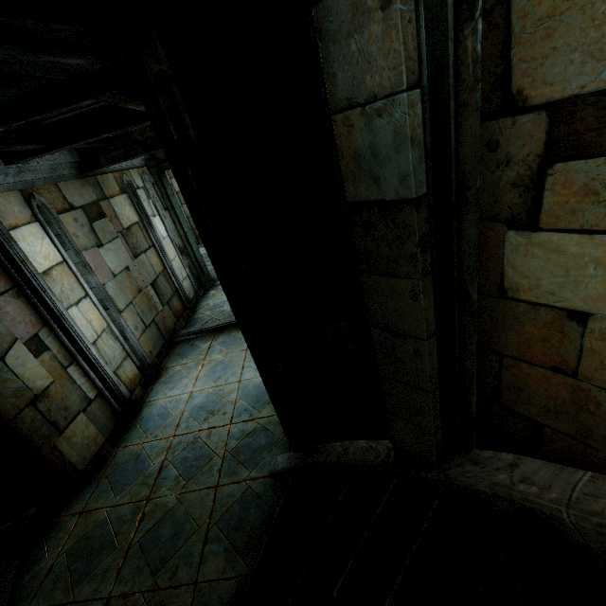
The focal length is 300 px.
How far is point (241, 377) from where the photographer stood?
5523 millimetres

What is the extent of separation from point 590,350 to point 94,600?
4714 millimetres

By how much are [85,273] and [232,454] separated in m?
3.89

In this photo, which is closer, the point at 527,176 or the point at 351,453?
the point at 527,176

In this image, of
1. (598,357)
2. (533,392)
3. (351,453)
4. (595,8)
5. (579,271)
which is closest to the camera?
(595,8)

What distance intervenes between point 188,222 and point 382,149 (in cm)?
1601

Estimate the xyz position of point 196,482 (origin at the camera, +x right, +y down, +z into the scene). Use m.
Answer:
(-1.38, 2.32, 3.91)

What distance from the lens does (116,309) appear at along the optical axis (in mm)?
5613

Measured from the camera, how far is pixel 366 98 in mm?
1139

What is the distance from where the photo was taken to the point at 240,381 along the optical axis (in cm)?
545

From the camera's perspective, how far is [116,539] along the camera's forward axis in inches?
139

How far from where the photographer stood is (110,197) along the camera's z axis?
6.29m

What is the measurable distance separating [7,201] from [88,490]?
4.13 metres

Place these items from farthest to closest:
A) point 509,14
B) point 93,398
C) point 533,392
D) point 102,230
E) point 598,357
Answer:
point 102,230
point 93,398
point 533,392
point 598,357
point 509,14

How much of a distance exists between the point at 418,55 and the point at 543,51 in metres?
0.44

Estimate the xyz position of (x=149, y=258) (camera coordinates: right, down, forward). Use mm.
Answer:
(-3632, -1039, 7152)

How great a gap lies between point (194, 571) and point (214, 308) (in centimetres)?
615

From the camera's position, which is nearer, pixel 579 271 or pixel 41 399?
pixel 579 271

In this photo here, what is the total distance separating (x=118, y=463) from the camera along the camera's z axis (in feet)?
14.8

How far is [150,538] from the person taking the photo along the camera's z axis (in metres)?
3.45

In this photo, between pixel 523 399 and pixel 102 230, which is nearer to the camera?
pixel 523 399

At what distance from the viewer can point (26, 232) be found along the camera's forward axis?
14.0 feet

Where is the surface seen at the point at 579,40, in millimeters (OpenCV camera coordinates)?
(884, -842, 971)
